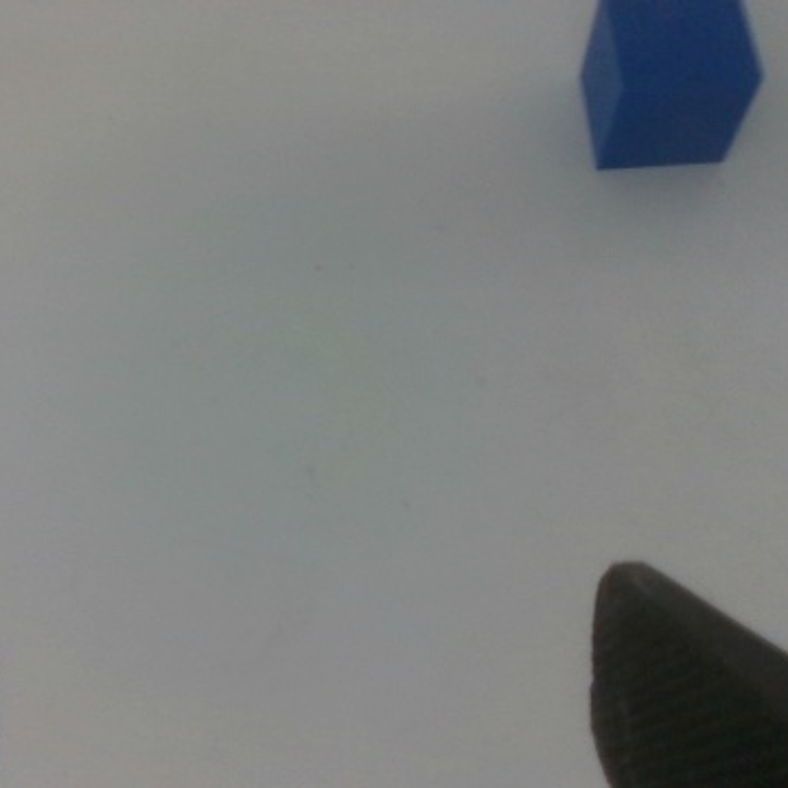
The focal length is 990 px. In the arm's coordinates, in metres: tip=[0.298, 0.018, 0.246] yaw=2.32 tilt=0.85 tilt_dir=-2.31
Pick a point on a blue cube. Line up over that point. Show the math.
Blue cube: pixel (670, 82)
Spot straight below the gripper: below the image
Offset right in the image ≈ 0.128 m
Offset up in the image ≈ 0.230 m
Image right, in the arm's axes = (cos(yaw), sin(yaw)) = (cos(2.32), sin(2.32)) = (-0.681, 0.732)
Image up, in the arm's axes = (-sin(yaw), cos(yaw)) = (-0.732, -0.681)
Move = offset right × image right + offset up × image up = 0.128 × (-0.681, 0.732) + 0.230 × (-0.732, -0.681) = (-0.256, -0.063) m
Target = tip + move = (0.298, 0.018) + (-0.256, -0.063) = (0.042, -0.045) m
Length of the move = √((-0.256)² + (-0.063)²) = 0.264 m
Lined up before the move (within 0.02 m)? 0.264 ≥ 0.02, so no
